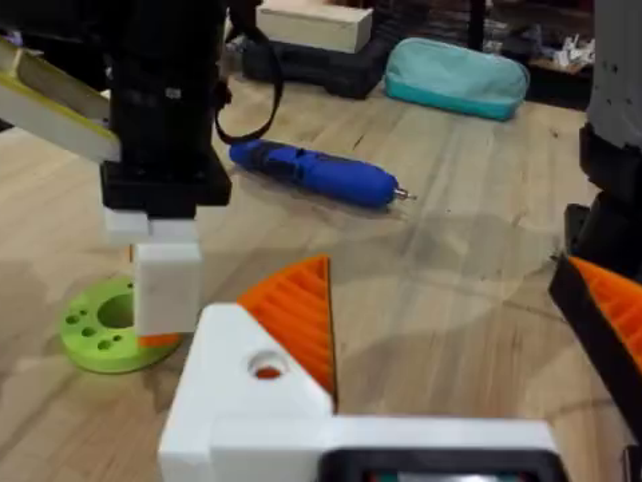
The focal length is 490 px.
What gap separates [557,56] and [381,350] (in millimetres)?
1224

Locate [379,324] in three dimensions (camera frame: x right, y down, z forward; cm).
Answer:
(4.7, 6.8, 39.2)

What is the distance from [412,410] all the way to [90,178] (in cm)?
43.4

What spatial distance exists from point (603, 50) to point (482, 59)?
0.495 metres

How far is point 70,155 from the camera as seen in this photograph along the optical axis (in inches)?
23.43

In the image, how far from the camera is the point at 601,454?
309 mm

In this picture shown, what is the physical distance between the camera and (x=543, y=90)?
0.978 meters

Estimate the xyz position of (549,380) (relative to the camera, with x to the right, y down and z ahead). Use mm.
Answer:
(169, 103, 356)

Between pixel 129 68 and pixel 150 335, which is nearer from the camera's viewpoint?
pixel 129 68

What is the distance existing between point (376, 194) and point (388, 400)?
24.6 centimetres

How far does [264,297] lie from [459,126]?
699mm

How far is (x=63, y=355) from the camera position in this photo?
0.347m

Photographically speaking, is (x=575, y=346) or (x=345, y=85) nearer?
(x=575, y=346)

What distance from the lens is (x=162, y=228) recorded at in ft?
0.932

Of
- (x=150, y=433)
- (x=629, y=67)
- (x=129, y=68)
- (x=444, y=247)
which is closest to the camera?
(x=129, y=68)

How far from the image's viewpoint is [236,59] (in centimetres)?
89.1

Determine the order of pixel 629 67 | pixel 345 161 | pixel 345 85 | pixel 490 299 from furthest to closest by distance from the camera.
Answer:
pixel 345 85, pixel 345 161, pixel 490 299, pixel 629 67

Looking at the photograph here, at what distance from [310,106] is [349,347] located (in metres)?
0.517

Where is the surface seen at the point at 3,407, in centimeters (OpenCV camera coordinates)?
(-20.2, 10.6, 31.1)

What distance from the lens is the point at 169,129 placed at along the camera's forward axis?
10.48 inches

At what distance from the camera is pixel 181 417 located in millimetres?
93

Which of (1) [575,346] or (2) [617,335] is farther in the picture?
(1) [575,346]

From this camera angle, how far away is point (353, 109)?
794mm
